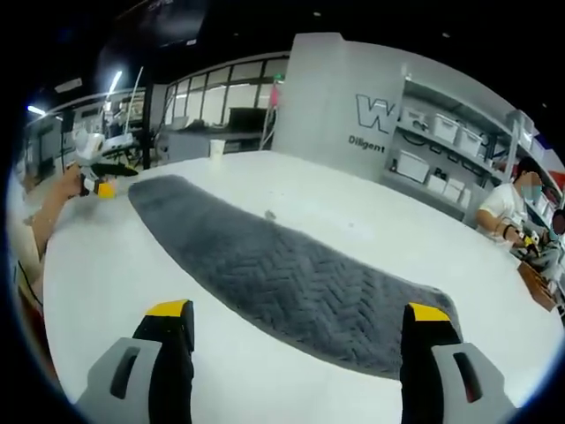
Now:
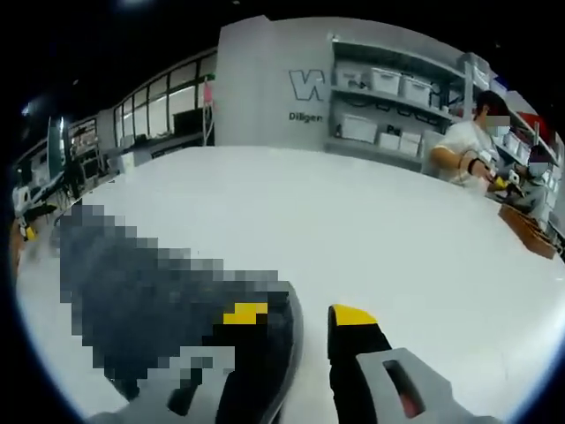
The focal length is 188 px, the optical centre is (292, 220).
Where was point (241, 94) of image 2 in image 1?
[307, 106]
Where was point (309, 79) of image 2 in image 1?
[374, 107]
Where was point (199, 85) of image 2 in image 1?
[262, 85]
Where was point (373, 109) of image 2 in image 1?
[427, 150]
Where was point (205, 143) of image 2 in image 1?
[262, 145]
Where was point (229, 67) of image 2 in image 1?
[299, 77]
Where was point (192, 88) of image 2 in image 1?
[255, 87]
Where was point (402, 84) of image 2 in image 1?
[458, 134]
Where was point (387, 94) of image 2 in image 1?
[444, 141]
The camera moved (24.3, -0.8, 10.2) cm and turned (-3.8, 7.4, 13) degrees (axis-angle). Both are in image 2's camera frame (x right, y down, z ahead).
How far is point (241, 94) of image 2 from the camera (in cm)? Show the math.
Match in image 1: (307, 106)
Lens distortion: too large to triangulate
Estimated depth ≈ 213.9 cm
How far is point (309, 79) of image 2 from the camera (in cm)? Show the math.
Match in image 1: (374, 107)
Lens distortion: too large to triangulate
Estimated depth ≈ 193.6 cm
